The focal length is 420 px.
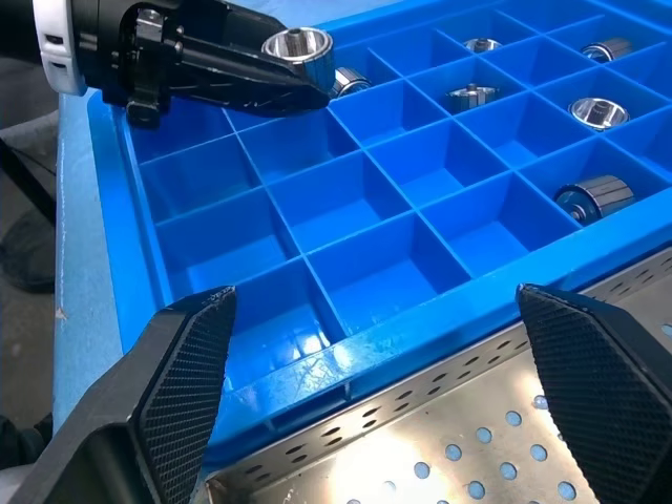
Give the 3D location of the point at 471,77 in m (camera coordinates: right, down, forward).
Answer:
(0.093, -0.117, 0.271)

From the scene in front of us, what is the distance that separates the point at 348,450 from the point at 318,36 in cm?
19.2

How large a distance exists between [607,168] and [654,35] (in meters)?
0.127

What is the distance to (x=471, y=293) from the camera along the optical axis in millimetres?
143

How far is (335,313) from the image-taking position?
6.36 inches

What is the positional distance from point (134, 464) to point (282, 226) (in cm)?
14.4

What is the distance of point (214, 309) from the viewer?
8.7cm

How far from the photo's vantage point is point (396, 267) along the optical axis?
0.210 meters

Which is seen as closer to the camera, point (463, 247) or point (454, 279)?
point (454, 279)

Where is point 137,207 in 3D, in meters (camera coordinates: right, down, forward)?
(-0.082, -0.020, 0.175)

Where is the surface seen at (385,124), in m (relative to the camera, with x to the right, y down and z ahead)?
(0.036, -0.084, 0.269)

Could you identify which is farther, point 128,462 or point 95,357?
point 95,357

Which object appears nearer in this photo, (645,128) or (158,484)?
(158,484)

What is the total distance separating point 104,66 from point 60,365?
14.0cm

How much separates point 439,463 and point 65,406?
0.542 feet

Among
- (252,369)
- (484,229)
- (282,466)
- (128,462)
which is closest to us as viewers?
(128,462)

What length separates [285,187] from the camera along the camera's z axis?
0.686ft

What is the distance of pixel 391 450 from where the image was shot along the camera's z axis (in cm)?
16.9

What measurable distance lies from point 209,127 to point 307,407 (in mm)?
194

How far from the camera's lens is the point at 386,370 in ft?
0.438

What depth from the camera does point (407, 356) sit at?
133 mm

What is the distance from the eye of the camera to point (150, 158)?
9.94 inches

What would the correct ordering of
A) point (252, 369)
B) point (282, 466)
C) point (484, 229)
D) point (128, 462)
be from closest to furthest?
point (128, 462) < point (282, 466) < point (252, 369) < point (484, 229)
